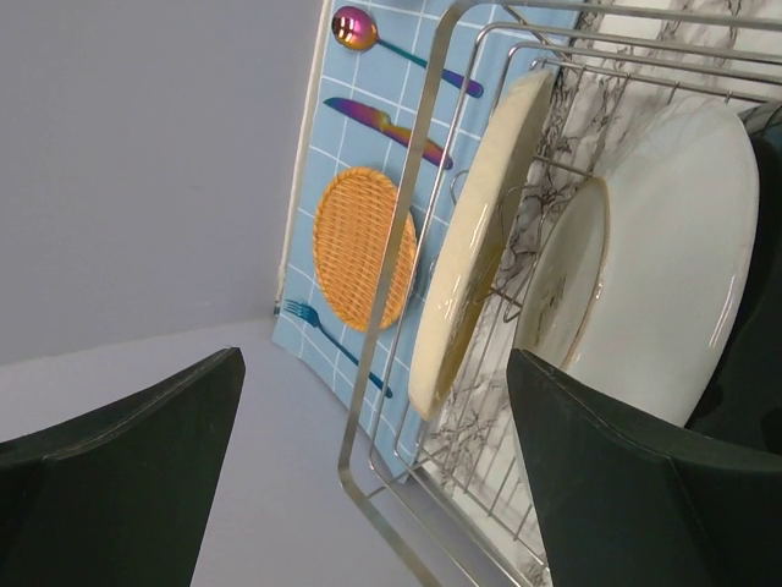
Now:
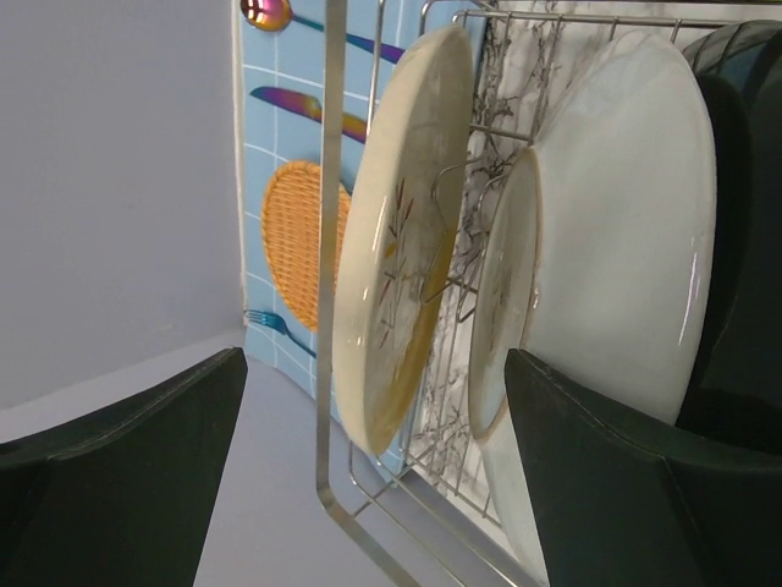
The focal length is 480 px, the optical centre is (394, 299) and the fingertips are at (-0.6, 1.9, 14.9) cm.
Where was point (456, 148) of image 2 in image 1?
[523, 173]
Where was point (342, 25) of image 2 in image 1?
[442, 60]
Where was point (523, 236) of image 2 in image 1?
[581, 249]
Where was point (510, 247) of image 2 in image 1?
[564, 259]
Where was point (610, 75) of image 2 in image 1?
[673, 127]
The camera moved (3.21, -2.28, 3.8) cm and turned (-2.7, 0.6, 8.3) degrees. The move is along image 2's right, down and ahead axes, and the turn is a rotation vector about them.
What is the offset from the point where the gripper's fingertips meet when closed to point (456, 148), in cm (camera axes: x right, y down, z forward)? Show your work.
Same point in image 1: (523, 173)
Lens distortion: small
Corrected for the turn = (523, 173) rotated by (2.7, -0.6, -8.3) degrees = (498, 132)
Disparity in x = 498 - 456 = 42 px
Pixels from centre = 498 - 394 = 104 px
Depth = (focal length · move right - pixels from centre · move ahead) / disparity = (480 · 3.21 - 104 · 3.8) / 42 = (1540.8 - 395.2) / 42 = 1145.6 / 42 = 27.3 cm
Right of the camera = (x - centre x) · depth / focal length = (456 - 394) · 27.3 / 480 = 3.5 cm
Down from the camera = (y - centre y) · depth / focal length = (148 - 299) · 27.3 / 480 = -8.6 cm
From the fingertips = (right, down, depth) - fingertips = (3.5, -8.6, 27.3) - (-0.6, 1.9, 14.9) = (4.1, -10.5, 12.4) cm
Would the fingertips close on that exact spot? no
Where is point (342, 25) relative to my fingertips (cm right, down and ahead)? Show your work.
Same point in image 1: (442, 60)
Lens distortion: small
Corrected for the turn = (442, 60) rotated by (2.7, -0.6, -8.3) degrees = (401, 27)
Disparity in x = 401 - 342 = 59 px
Pixels from centre = 401 - 394 = 7 px
Depth = (focal length · move right - pixels from centre · move ahead) / disparity = (480 · 3.21 - 7 · 3.8) / 59 = (1540.8 - 26.6) / 59 = 1514.2 / 59 = 25.7 cm
Right of the camera ≈ -2.8 cm
Down from the camera ≈ -14.9 cm
From the fingertips = (right, down, depth) - fingertips = (-2.8, -14.9, 25.7) - (-0.6, 1.9, 14.9) = (-2.2, -16.8, 10.8) cm
Would the fingertips close on that exact spot? no
